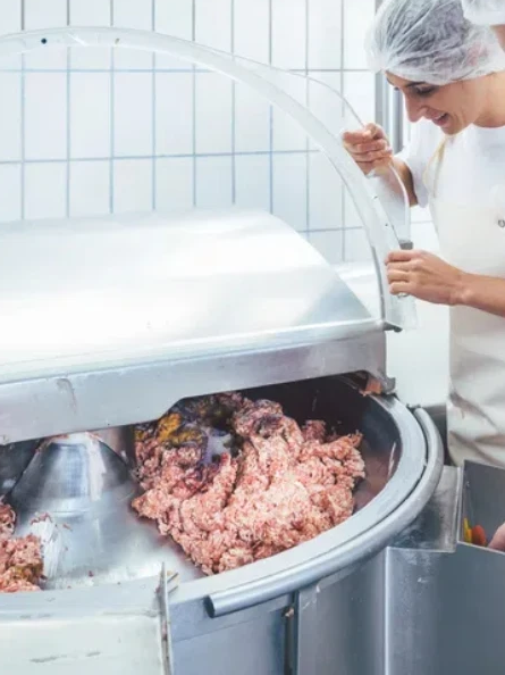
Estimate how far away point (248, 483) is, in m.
1.393
